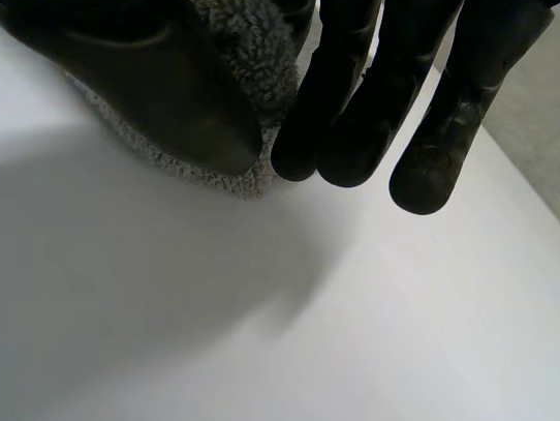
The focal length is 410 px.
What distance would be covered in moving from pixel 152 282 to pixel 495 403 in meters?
0.18

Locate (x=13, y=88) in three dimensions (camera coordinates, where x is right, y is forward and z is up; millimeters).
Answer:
(-82, 128, 38)

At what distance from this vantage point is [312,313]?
155 mm

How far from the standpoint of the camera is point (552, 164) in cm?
56.0

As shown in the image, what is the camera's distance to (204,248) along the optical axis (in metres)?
0.14

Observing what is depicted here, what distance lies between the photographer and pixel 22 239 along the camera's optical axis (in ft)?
0.35

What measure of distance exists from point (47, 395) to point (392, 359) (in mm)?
128

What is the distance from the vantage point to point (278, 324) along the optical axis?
0.14 meters

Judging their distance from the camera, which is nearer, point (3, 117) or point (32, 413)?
point (32, 413)

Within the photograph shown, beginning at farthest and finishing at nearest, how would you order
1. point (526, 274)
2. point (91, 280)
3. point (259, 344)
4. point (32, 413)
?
1. point (526, 274)
2. point (259, 344)
3. point (91, 280)
4. point (32, 413)

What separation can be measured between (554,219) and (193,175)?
1.889 feet

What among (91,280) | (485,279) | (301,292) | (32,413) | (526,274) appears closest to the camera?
(32,413)

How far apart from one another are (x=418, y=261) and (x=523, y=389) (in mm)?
97

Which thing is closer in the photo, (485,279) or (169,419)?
(169,419)

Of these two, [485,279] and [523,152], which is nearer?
[485,279]

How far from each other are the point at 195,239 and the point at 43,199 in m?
0.05

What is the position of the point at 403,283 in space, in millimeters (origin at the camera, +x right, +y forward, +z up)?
(63, 207, -38)

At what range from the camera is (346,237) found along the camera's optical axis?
19.7 centimetres

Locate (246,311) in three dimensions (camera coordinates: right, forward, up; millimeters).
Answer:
(-11, 136, -34)

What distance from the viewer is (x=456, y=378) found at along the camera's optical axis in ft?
0.63

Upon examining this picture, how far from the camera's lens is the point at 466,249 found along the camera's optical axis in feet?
0.93

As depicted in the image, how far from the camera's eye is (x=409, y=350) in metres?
0.18

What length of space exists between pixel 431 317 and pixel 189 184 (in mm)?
140
